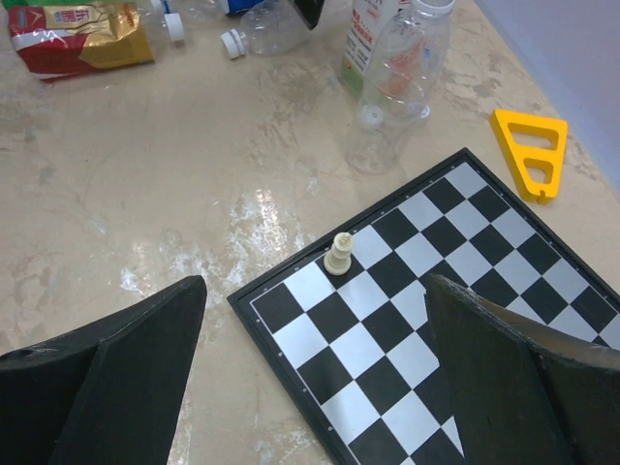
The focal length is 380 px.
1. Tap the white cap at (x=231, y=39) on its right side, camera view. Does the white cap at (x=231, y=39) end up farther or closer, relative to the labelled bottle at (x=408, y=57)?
farther
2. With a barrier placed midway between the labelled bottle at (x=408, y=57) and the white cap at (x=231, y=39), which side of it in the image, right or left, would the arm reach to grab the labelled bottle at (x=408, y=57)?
right
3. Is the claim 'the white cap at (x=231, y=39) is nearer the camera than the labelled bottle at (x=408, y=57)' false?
yes
